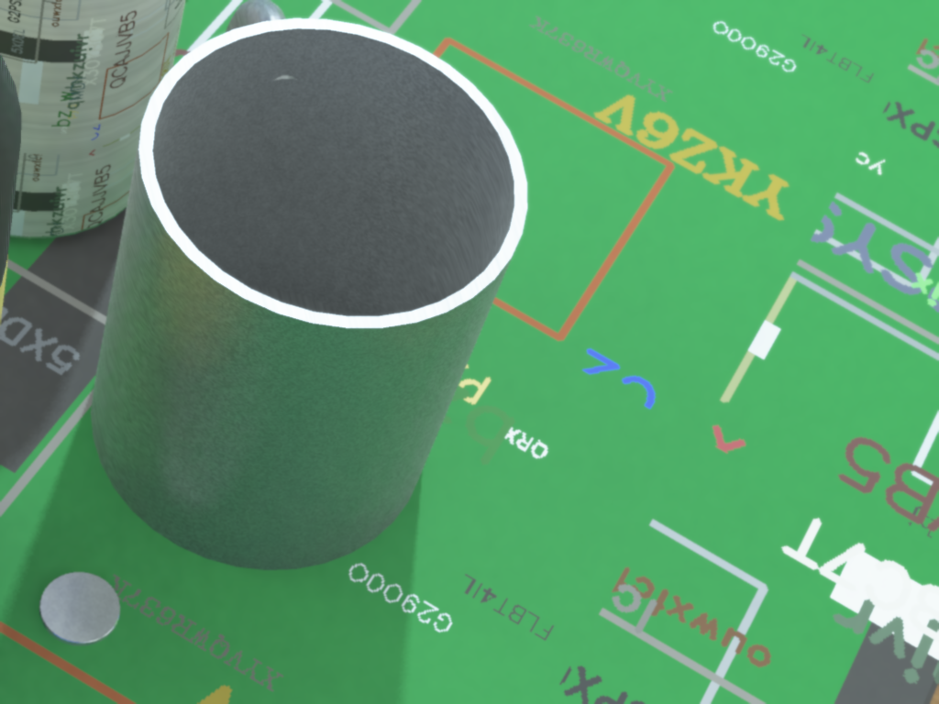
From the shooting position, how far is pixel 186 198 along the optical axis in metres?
0.57

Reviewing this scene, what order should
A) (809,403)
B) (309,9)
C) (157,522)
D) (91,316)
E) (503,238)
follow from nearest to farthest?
(503,238) → (157,522) → (91,316) → (809,403) → (309,9)

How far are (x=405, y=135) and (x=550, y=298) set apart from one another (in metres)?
0.11

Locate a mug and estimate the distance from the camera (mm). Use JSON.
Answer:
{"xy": [313, 223], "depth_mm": 600}

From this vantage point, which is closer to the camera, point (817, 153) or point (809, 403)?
point (809, 403)

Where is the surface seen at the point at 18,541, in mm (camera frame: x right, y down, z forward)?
(-115, 48, 566)

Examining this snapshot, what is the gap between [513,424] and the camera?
2.043ft

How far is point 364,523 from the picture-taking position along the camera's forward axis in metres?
0.57

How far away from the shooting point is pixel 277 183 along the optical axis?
586 millimetres

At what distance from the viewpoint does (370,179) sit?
580 mm

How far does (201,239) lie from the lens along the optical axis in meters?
0.60

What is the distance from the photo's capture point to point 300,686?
0.56 meters

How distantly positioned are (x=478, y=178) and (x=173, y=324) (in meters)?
0.09

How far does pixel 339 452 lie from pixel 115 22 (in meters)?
0.12

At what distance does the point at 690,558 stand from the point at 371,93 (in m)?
0.16

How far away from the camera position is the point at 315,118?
1.855 ft

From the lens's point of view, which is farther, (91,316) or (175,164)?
(91,316)

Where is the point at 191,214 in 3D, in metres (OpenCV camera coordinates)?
(-0.073, -0.036, 0.581)
